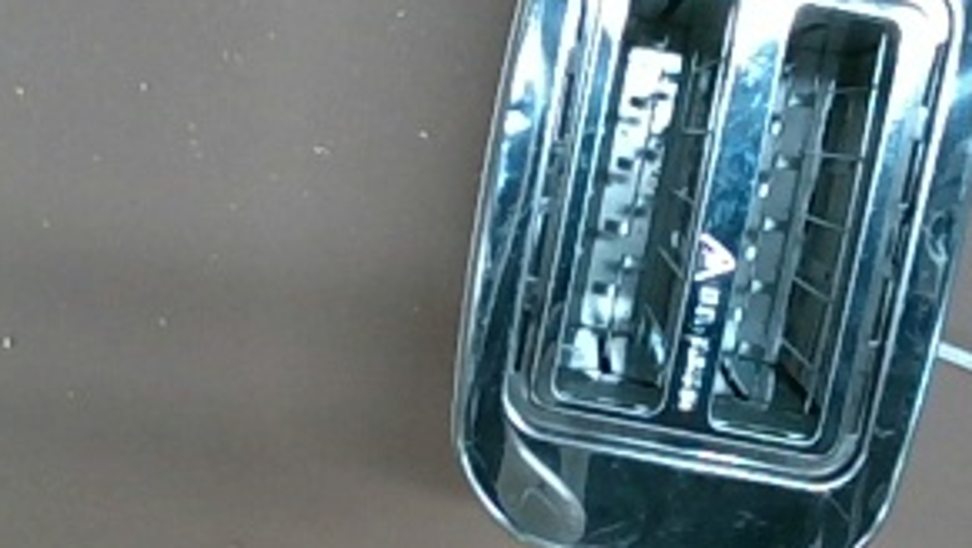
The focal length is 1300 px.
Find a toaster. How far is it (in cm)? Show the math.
Position in the image: (733, 242)
Opposite edges: (489, 152), (960, 246)
Size in pixels = √((960 - 489)² + (246 - 152)²) = 480 px
Actual size ≈ 15.4 cm
Depth = focal length · actual size / size in pixels = 1300 · 15.4 / 480 = 41.7 cm
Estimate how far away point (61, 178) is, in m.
0.597
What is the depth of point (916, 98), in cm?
41.0
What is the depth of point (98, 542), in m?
0.618
